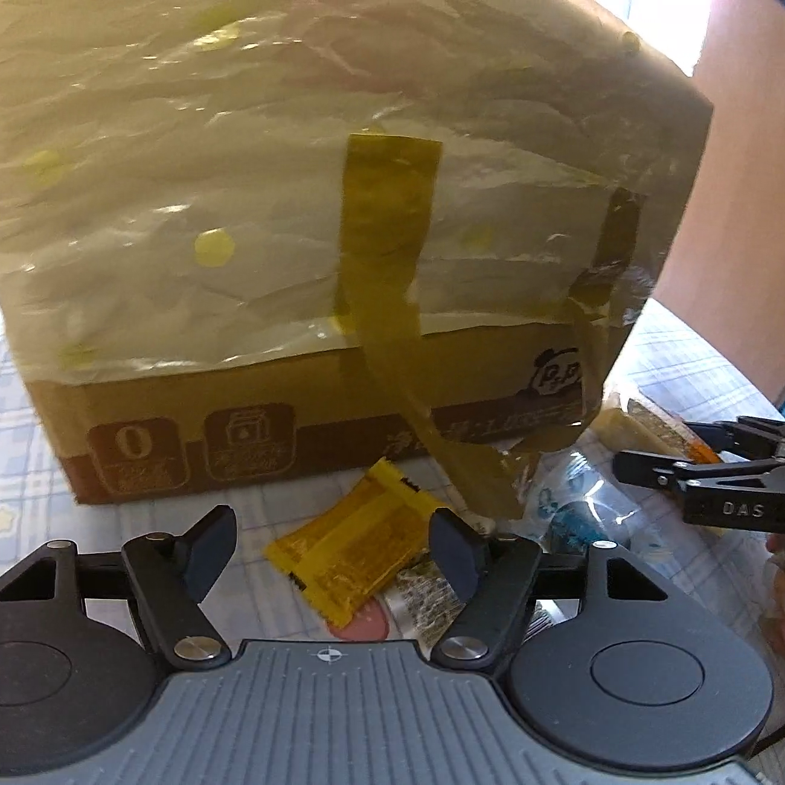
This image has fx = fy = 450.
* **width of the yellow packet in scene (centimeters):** 4.1
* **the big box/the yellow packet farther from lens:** yellow packet
